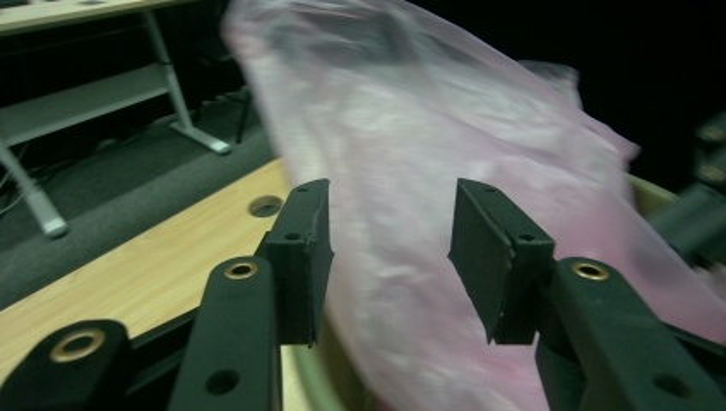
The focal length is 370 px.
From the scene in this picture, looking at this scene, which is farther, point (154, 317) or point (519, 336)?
point (154, 317)

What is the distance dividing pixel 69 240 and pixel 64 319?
1336 millimetres

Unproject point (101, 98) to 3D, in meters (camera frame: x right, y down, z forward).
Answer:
(-1.201, -0.494, 1.695)

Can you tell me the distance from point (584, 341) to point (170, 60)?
7.771 feet

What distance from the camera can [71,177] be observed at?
5.803ft

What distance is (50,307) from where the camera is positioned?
15.62 inches

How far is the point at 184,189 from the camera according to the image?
167.0cm

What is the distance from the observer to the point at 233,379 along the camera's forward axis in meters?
0.050

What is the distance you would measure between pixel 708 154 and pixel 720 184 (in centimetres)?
1.5

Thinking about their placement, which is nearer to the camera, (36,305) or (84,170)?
(36,305)

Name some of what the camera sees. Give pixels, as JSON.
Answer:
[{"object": "pink bag", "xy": [411, 129]}]

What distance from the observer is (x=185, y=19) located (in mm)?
2021

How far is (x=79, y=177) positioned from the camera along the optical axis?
1.767 metres

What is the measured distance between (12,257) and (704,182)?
6.186ft

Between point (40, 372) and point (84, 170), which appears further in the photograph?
point (84, 170)

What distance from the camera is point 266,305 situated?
2.44 inches

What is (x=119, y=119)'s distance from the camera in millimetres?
2003

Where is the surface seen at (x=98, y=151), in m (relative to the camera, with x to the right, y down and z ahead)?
(-1.400, -0.287, 1.951)
